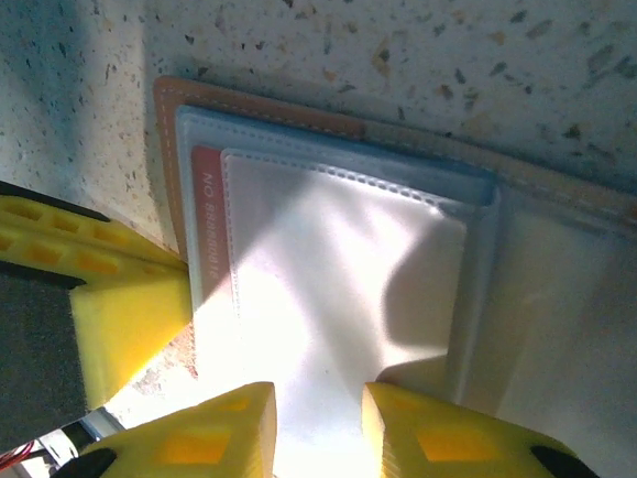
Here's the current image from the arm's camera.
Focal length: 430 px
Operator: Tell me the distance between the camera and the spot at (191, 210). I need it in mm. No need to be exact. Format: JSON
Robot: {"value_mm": 100}
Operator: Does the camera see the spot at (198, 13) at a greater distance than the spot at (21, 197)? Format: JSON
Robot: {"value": false}
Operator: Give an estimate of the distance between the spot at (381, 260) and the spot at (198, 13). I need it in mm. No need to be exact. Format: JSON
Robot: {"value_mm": 70}
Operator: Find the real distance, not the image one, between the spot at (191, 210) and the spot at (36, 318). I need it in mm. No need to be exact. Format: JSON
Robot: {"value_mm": 41}
